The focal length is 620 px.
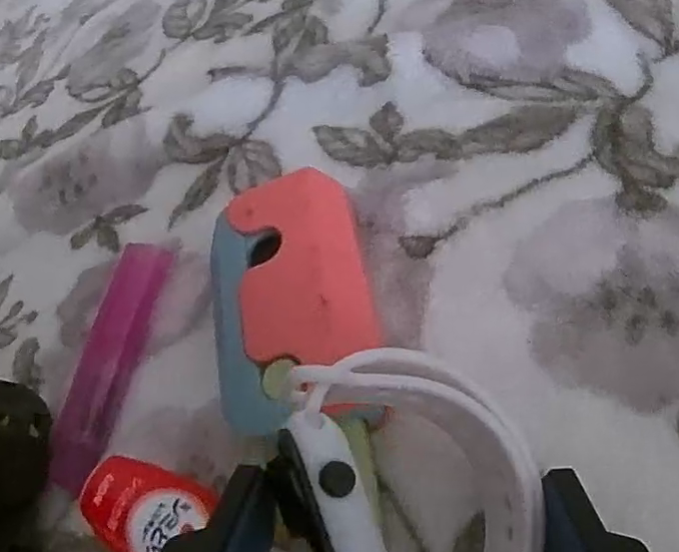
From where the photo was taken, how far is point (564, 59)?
0.574 feet

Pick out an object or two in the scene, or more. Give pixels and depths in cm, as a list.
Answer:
- white smartwatch [416, 513]: 13.0 cm

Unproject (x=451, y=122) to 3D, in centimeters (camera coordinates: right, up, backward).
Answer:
(3.3, 4.7, -18.1)

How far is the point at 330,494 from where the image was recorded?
0.292ft

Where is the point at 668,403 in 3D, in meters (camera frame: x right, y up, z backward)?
(0.072, -0.028, -0.120)

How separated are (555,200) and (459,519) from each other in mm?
85

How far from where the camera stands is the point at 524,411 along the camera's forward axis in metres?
0.133

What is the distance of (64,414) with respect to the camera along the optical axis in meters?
0.171

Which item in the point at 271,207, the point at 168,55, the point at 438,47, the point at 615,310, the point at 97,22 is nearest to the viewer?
the point at 615,310

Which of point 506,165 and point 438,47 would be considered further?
point 438,47

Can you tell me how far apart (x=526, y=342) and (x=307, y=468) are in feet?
0.231

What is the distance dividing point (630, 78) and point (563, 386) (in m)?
0.099

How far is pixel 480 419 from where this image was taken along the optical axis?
108 millimetres

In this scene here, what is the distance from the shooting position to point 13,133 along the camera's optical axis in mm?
294

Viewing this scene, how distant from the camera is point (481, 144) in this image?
17.3 cm

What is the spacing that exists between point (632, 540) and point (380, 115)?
0.150 m

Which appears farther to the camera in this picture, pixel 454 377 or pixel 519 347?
pixel 519 347

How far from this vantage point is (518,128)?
0.172 m
